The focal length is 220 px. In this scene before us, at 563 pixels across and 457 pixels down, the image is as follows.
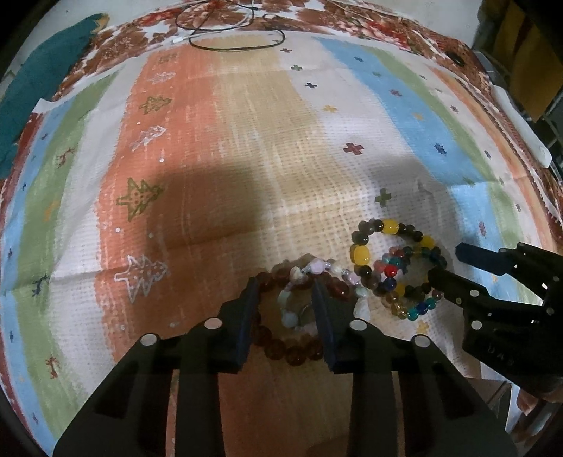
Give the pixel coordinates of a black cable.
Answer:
(234, 49)

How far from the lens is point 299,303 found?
0.426 feet

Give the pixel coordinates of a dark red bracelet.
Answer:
[292, 351]

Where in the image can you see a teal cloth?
[38,80]

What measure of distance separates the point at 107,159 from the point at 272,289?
202 millimetres

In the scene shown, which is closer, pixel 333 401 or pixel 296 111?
pixel 333 401

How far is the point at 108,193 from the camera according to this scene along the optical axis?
0.455ft

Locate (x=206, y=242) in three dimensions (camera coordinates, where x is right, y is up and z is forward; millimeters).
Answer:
(-53, -7, 139)

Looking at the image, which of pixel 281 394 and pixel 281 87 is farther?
pixel 281 87

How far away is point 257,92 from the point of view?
202 mm

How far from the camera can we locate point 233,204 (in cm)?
14.8

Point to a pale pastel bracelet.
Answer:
(288, 316)

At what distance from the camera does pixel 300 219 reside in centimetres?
15.1

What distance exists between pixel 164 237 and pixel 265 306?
0.084 metres

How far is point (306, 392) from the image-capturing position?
0.362ft

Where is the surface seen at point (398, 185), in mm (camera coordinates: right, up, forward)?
(100, 42, 169)

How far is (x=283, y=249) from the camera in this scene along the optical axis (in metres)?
0.143

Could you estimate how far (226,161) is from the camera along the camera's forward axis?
0.164 metres

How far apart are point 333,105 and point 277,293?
0.660 feet

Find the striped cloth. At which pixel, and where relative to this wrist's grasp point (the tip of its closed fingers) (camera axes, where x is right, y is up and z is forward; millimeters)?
(246, 140), offset (-33, 114, 43)

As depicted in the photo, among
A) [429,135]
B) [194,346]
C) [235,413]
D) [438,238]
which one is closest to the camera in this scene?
[194,346]

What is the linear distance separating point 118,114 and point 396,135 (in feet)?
1.085
